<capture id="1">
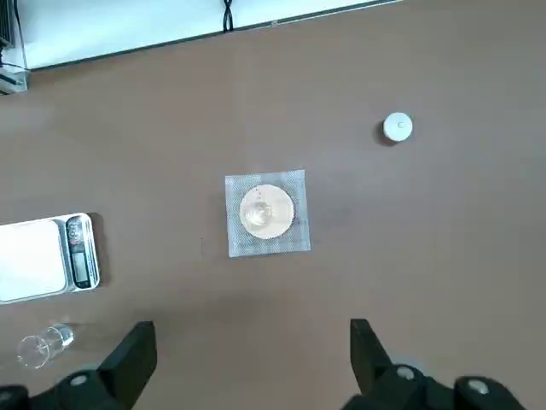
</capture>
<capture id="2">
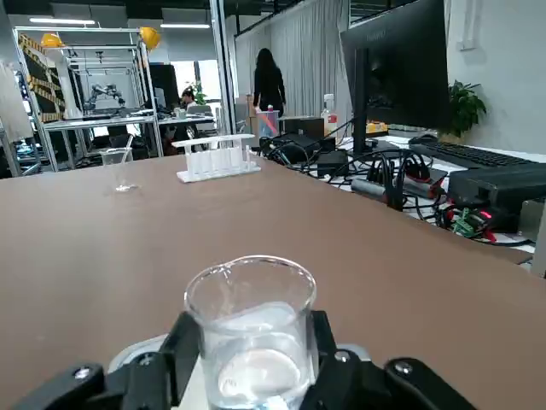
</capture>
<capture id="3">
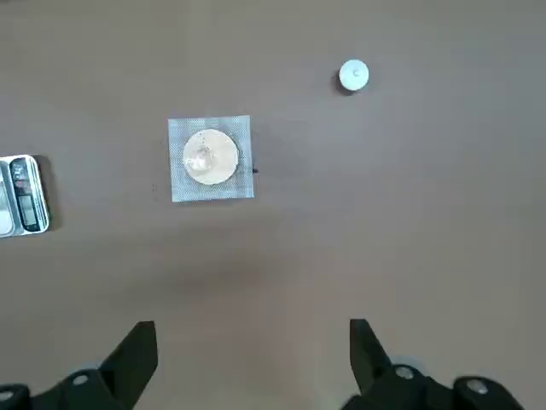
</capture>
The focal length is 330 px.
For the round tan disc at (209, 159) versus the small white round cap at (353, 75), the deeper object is the small white round cap.
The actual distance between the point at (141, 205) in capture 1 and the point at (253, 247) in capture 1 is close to 27 centimetres.
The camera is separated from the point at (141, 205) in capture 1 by 65 centimetres.
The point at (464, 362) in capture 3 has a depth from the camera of 67 centimetres.
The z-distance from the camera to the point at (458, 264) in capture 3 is 65 centimetres.
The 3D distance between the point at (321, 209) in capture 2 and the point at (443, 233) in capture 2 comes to 21 centimetres.
